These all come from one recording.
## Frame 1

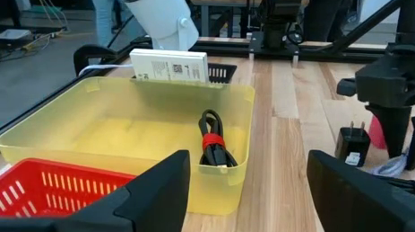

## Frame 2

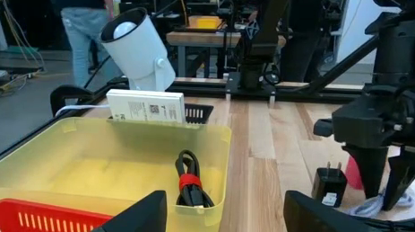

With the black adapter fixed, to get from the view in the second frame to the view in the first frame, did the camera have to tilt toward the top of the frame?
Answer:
No.
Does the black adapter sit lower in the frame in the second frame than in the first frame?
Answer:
Yes.
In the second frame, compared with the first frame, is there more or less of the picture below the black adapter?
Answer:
Less.
